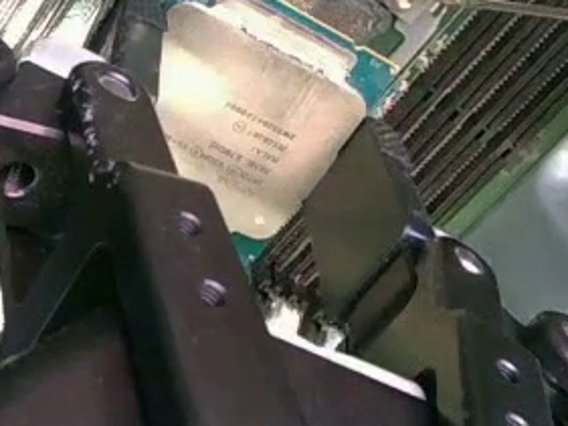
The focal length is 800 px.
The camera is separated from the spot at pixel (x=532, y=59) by 0.222 m.
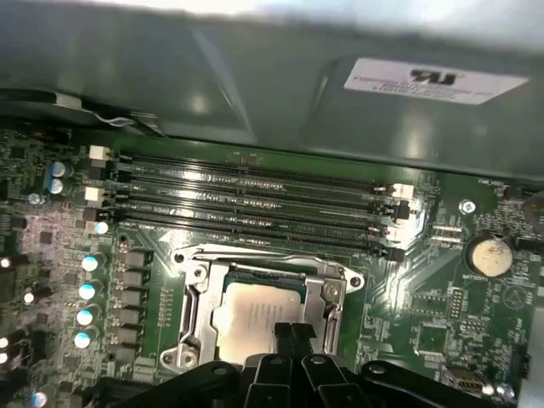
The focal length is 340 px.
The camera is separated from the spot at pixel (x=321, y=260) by 0.178 m.
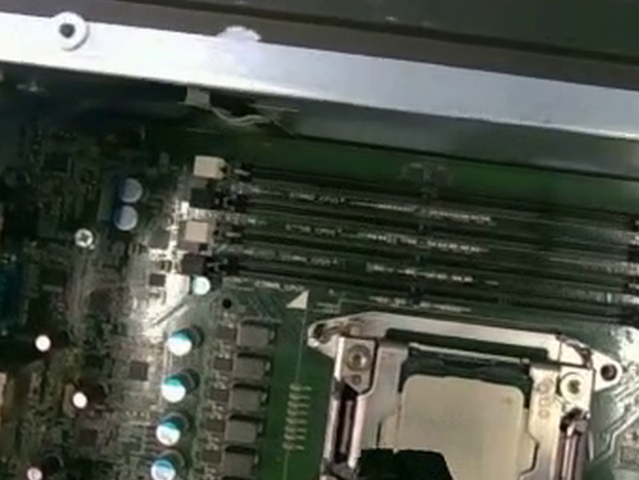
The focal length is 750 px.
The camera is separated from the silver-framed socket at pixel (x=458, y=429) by 0.243 m.
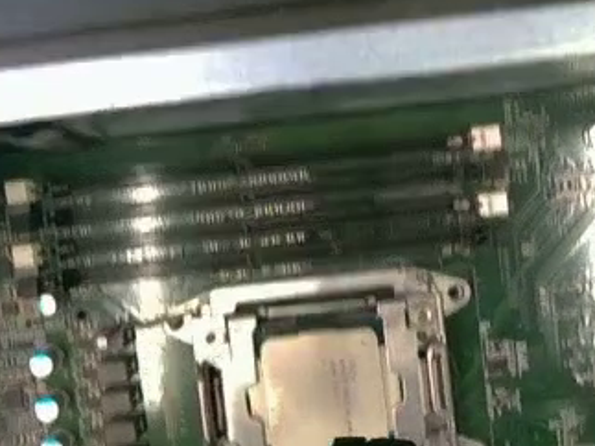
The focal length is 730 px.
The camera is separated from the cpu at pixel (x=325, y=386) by 0.244 m.
